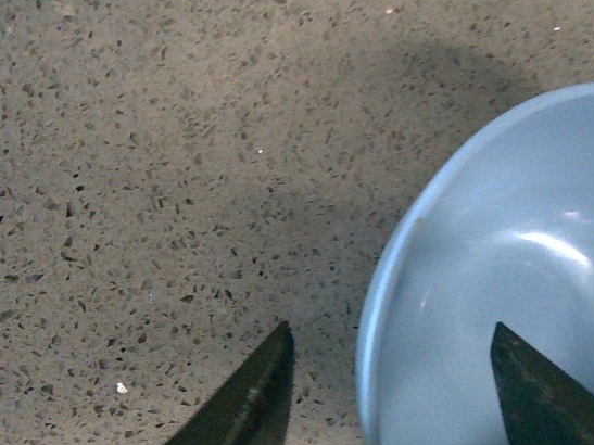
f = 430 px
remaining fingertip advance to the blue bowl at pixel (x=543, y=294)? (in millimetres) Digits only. 37
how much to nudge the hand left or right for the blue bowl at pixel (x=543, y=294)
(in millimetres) 56 right
